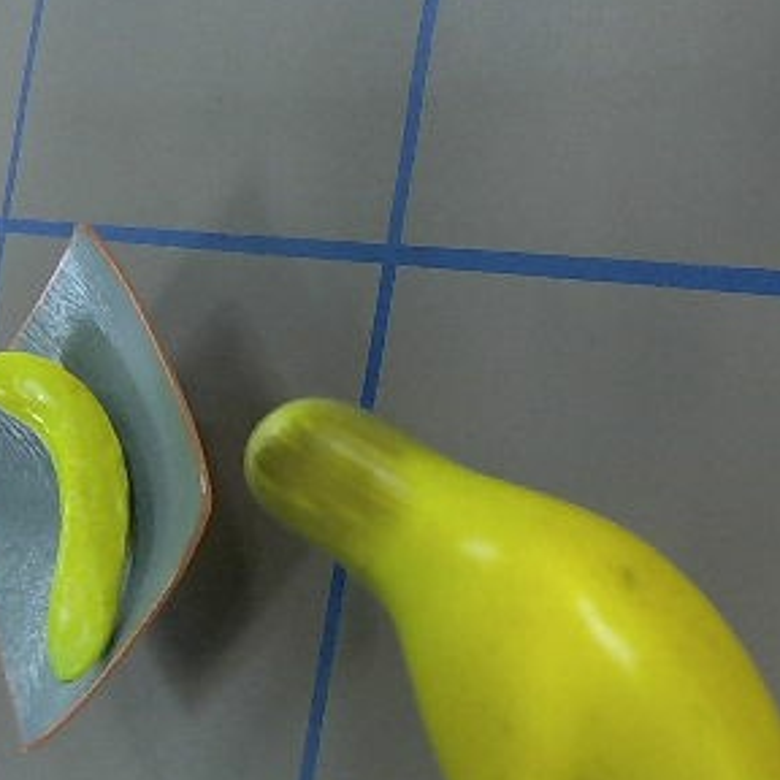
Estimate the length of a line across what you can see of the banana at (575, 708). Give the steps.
Real size ~ 3.6 cm
Edge pixels: (444, 774), (733, 631)
Size in the image = sqrt((733 - 444)**2 + (774 - 631)**2) = 322 px
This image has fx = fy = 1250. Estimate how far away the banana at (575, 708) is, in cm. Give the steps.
Depth = focal length * real size / size in the image = 1250 * 3.6 / 322 = 14.0 cm
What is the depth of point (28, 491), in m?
0.699
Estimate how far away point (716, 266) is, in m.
0.489
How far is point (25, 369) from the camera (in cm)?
67.5
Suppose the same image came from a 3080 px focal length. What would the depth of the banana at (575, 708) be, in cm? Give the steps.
Depth = focal length * real size / size in the image = 3080 * 3.6 / 322 = 34.4 cm
